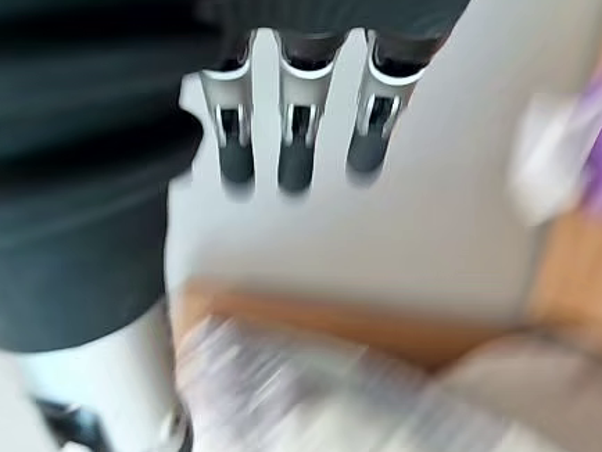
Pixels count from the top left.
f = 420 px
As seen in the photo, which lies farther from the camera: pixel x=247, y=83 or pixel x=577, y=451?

pixel x=577, y=451

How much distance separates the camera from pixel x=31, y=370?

0.090 metres

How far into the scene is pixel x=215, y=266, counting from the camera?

0.527 metres

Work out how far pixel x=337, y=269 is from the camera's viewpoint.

0.530 metres

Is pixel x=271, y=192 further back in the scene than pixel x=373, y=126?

yes

